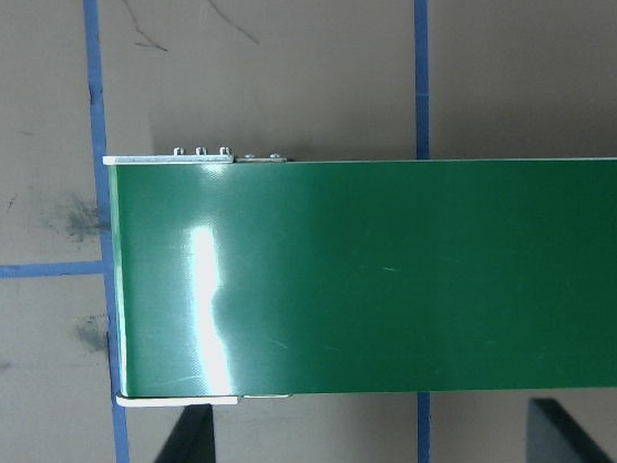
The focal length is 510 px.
Q: i need the depth for the spot at (37,107)
Answer in a sentence.
A: I'd say 388 millimetres.
Q: Let me check the distance from the belt near (412,283) to the spot at (166,259). Tell me briefly.
A: ~158 millimetres
Q: Would the belt near (412,283) be more than 700 millimetres from the camera in this shot?
A: no
Q: Can you tell how far the spot at (298,295) is from the camera? Tell me briefly.
A: 332 millimetres from the camera.
Q: What's the distance from my viewpoint to the spot at (531,1)? Tell me briefly.
A: Approximately 373 millimetres.
Q: Estimate the camera's range to the spot at (182,304). Answer in a sentence.
A: That's 333 millimetres.
Q: How far away from the viewer does the spot at (172,176) sit? Answer in a sentence.
A: The spot at (172,176) sits about 323 millimetres away.
